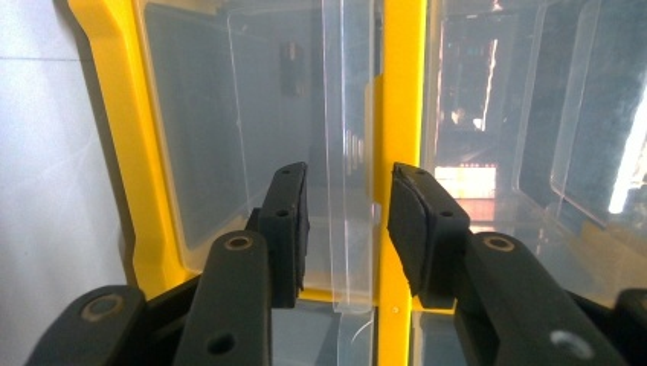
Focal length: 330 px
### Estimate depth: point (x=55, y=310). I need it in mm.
It's 113 mm away.

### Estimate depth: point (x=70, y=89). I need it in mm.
It's 116 mm away.

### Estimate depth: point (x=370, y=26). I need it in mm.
It's 83 mm away.

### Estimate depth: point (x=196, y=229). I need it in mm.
It's 137 mm away.

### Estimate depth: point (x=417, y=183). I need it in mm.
It's 83 mm away.

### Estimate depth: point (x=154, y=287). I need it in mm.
It's 134 mm away.

